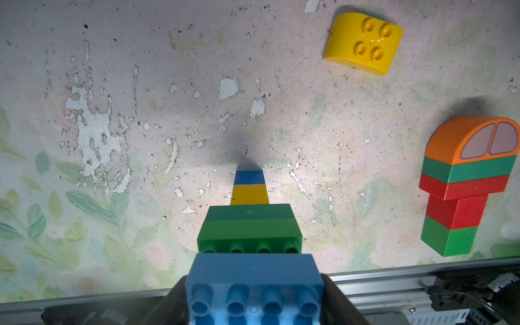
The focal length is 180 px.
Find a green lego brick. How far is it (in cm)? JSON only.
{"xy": [450, 243], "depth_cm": 21.5}
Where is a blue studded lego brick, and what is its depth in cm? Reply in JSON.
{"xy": [242, 289], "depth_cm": 7.3}
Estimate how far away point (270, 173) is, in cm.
21.5
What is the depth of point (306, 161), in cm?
21.1
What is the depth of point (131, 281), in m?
0.269
